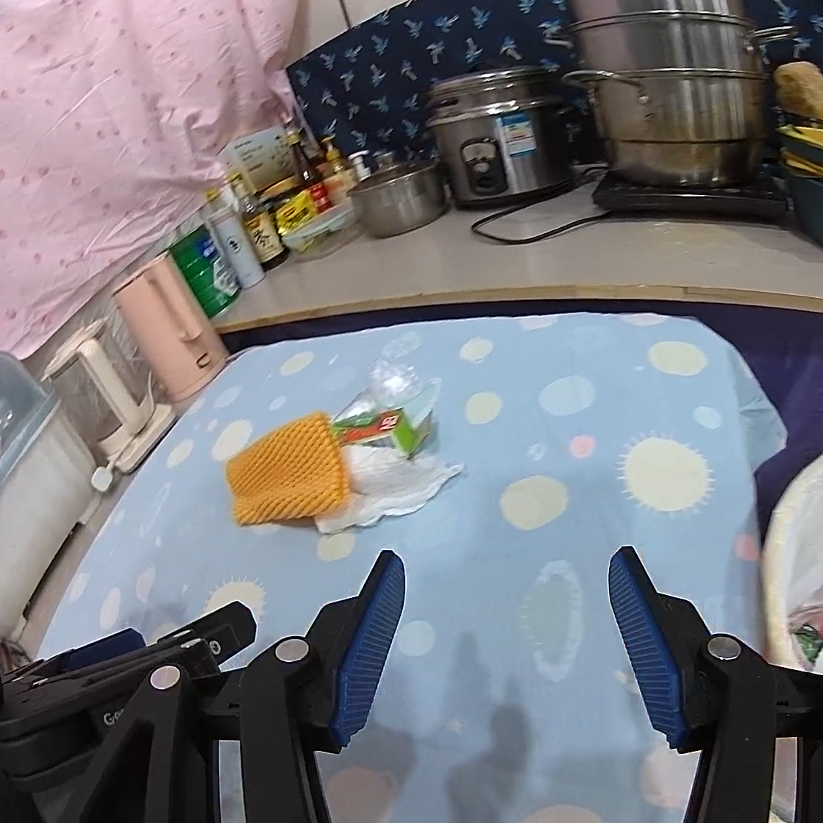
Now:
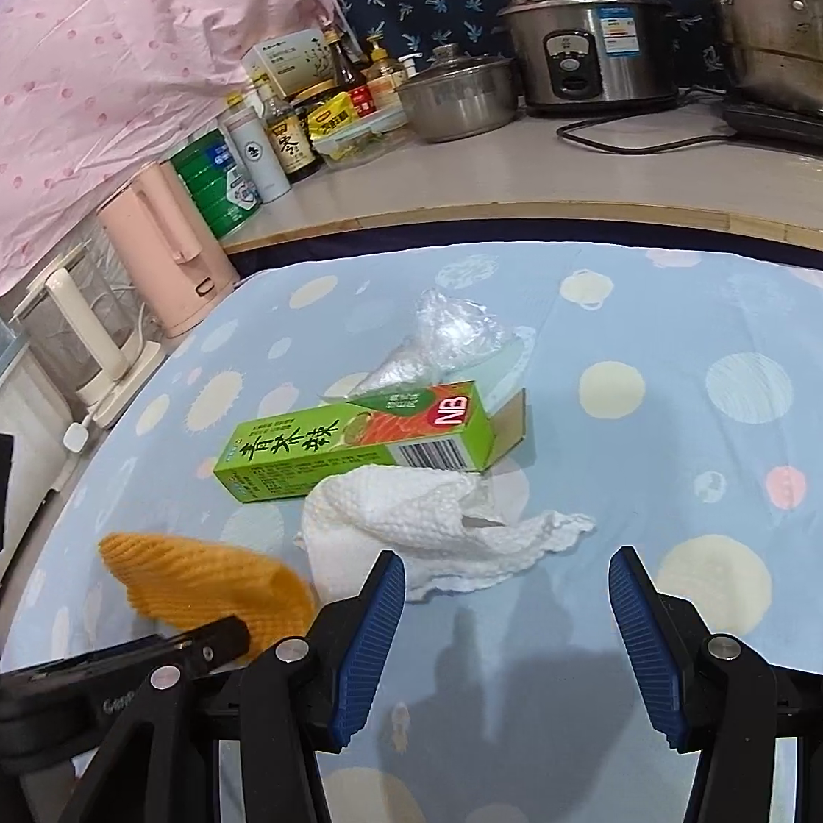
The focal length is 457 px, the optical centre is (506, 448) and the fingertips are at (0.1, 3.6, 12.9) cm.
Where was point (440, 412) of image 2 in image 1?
[383, 424]
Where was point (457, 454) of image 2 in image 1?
[392, 443]
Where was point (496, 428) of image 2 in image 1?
[416, 433]
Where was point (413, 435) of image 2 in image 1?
[368, 436]
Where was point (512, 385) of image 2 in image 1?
[427, 412]
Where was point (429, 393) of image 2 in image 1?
[378, 416]
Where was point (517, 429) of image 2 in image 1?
[427, 431]
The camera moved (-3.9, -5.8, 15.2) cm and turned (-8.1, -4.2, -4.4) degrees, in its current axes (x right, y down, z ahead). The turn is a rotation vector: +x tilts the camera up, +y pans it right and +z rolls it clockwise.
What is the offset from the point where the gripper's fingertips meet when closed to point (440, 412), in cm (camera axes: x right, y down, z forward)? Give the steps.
Same point in image 1: (383, 424)
Lens distortion: small
With the camera's turn undone = (383, 424) rotated by (8.1, 4.2, 4.4) degrees = (421, 351)
Parallax in y = 351 − 412 = -61 px
Pixels from centre = 351 − 448 = -97 px
Depth = (focal length × move down − pixels from centre × move ahead) / parallax = (457 × (-5.8) − (-97) × 15.2) / (-61) = (-2650.6 − (-1474.4)) / (-61) = -1176.2 / (-61) = 19.3 cm
Right of the camera = (x − centre x) × depth / focal length = (440 − 506) × 19.3 / 457 = -2.8 cm
Down from the camera = (y − centre y) × depth / focal length = (412 − 448) × 19.3 / 457 = -1.5 cm
Offset = (right, down, depth) − fingertips = (-2.8, -1.5, 19.3) − (0.1, 3.6, 12.9) = (-2.9, -5.1, 6.4) cm
Between the fingers? no
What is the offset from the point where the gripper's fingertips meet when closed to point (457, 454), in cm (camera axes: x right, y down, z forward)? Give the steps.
Same point in image 1: (392, 443)
Lens distortion: small
With the camera's turn undone = (392, 443) rotated by (8.1, 4.2, 4.4) degrees = (429, 371)
Parallax in y = 371 − 454 = -83 px
Pixels from centre = 371 − 448 = -77 px
Depth = (focal length × move down − pixels from centre × move ahead) / parallax = (457 × (-5.8) − (-77) × 15.2) / (-83) = (-2650.6 − (-1170.4)) / (-83) = -1480.2 / (-83) = 17.8 cm
Right of the camera = (x − centre x) × depth / focal length = (457 − 506) × 17.8 / 457 = -1.9 cm
Down from the camera = (y − centre y) × depth / focal length = (454 − 448) × 17.8 / 457 = 0.2 cm
Offset = (right, down, depth) − fingertips = (-1.9, 0.2, 17.8) − (0.1, 3.6, 12.9) = (-2.0, -3.4, 4.9) cm
Between the fingers? no
